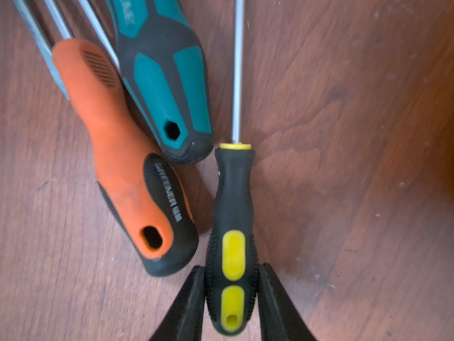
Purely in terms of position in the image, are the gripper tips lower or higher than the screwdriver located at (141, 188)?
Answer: The gripper tips are lower in the image.
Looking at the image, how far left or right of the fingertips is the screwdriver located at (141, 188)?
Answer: Something like 3.8cm to the left.
